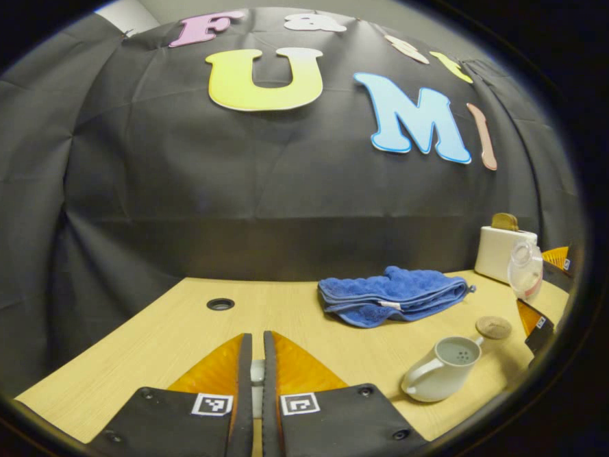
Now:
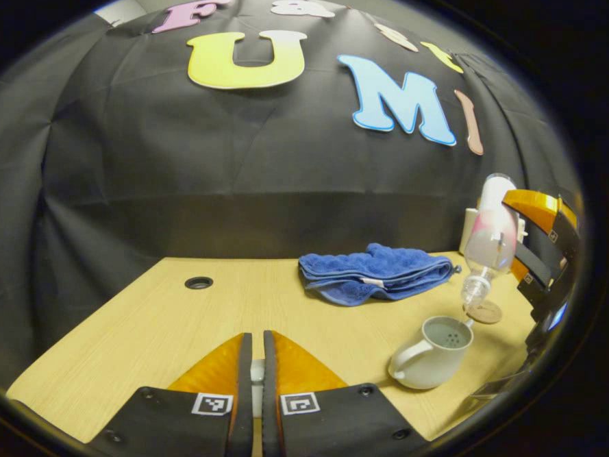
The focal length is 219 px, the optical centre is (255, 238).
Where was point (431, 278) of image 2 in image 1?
[446, 299]
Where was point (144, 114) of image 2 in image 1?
[167, 135]
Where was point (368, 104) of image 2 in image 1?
[385, 125]
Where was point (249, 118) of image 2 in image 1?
[271, 142]
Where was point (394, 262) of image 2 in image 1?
[411, 284]
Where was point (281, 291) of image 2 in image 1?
[301, 313]
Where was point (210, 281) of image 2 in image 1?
[231, 303]
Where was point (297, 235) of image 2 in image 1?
[318, 259]
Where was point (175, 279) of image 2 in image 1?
[196, 300]
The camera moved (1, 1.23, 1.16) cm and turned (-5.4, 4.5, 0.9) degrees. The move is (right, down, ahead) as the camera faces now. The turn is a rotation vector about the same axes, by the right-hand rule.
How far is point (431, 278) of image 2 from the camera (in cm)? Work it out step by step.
Match in image 1: (446, 299)
Lens distortion: too large to triangulate
Estimated depth ≈ 33.7 cm
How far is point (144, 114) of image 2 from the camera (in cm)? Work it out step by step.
Match in image 1: (167, 135)
Lens distortion: too large to triangulate
Estimated depth ≈ 40.5 cm
